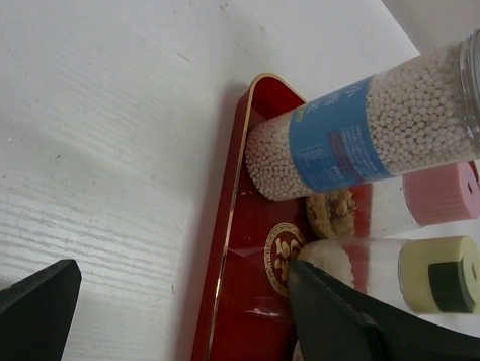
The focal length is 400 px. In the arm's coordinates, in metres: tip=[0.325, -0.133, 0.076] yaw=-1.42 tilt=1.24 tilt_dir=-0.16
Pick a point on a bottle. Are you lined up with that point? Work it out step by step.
Bottle: pixel (450, 106)
Spot straight below the gripper: (100, 281)
Gap right in the picture ≈ 0.098 m
Gap up in the picture ≈ 0.074 m
Picture right, in the arm's axes = (cos(yaw), sin(yaw)) = (cos(-1.42), sin(-1.42)) = (0.150, -0.989)
Picture up, in the arm's axes = (-sin(yaw), cos(yaw)) = (0.989, 0.150)
Move = gap right × picture right + gap up × picture up = 0.098 × (0.150, -0.989) + 0.074 × (0.989, 0.150) = (0.088, -0.086) m
Goal = tip + move = (0.325, -0.133) + (0.088, -0.086) = (0.413, -0.219) m
Distance to move = √(0.088² + (-0.086)²) = 0.123 m
Lined up (within 0.02 m)? 0.123 ≥ 0.02, so no
